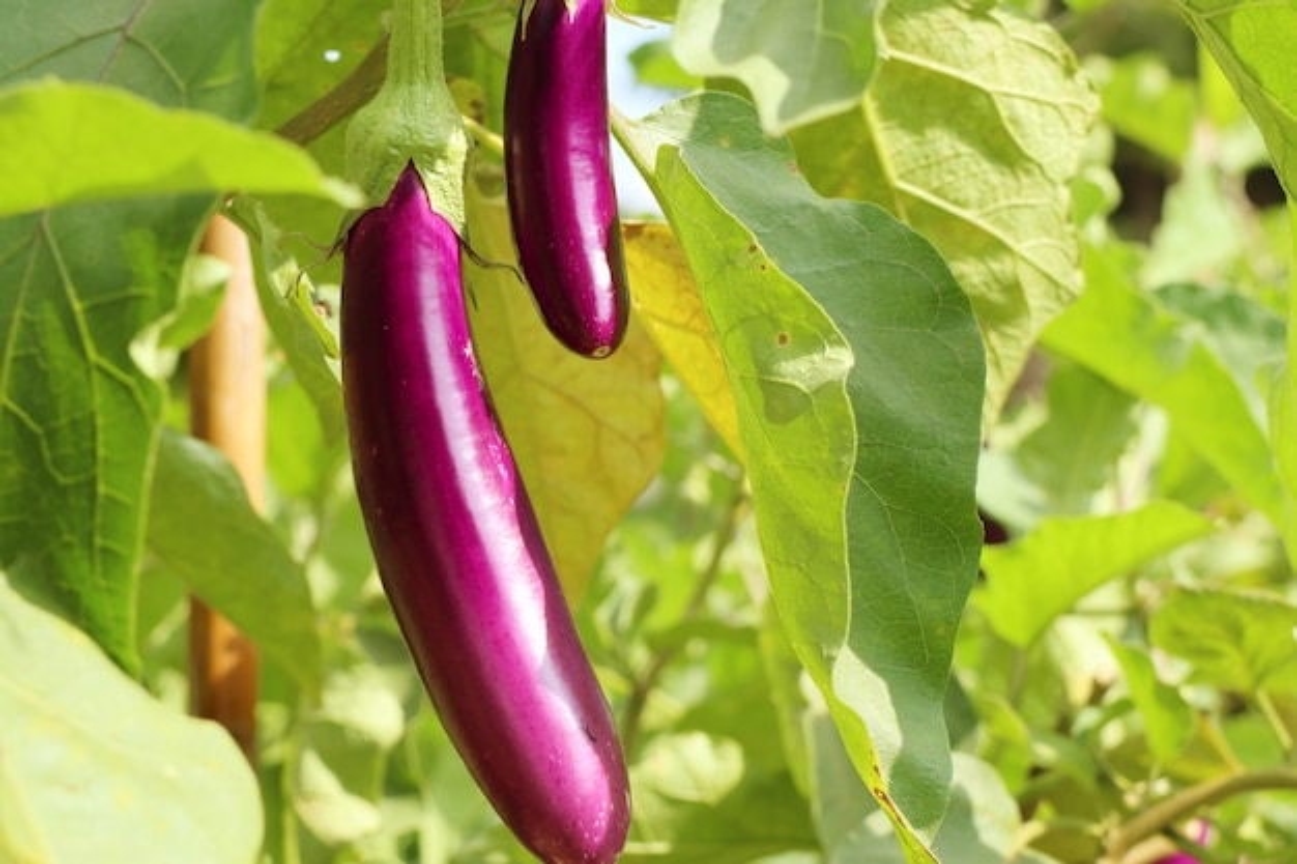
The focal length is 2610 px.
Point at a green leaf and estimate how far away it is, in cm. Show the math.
Location: (840, 429)
Endpoints: (740, 100), (927, 858)
Size in pixels = √((927 − 740)² + (858 − 100)²) = 781 px
Real size ≈ 20.4 cm
Distance from the camera = focal length × real size / size in pixels = 2610 × 20.4 / 781 = 68.2 cm
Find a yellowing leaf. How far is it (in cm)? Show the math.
Location: (564, 407)
Endpoints: (473, 187), (610, 531)
Size in pixels = √((610 − 473)² + (531 − 187)²) = 370 px
Real size ≈ 12.0 cm
Distance from the camera = focal length × real size / size in pixels = 2610 × 12.0 / 370 = 84.6 cm
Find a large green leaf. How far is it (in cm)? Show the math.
Location: (1167, 376)
Endpoints: (1086, 251), (1281, 523)
Size in pixels = √((1281 − 1086)² + (523 − 251)²) = 335 px
Real size ≈ 12.5 cm
Distance from the camera = focal length × real size / size in pixels = 2610 × 12.5 / 335 = 97.4 cm
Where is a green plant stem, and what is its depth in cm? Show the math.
Location: (684, 618)
Endpoints: (622, 746), (746, 492)
Size in pixels = √((746 − 622)² + (746 − 492)²) = 283 px
Real size ≈ 11.4 cm
Distance from the camera = focal length × real size / size in pixels = 2610 × 11.4 / 283 = 105.1 cm
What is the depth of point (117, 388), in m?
0.653
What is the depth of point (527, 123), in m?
0.671
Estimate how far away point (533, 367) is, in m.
0.841
